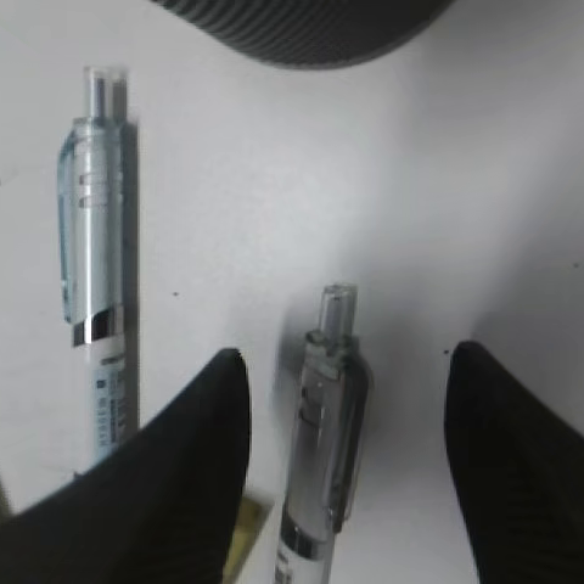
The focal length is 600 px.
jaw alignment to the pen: Left 5 mm and down 9 mm.
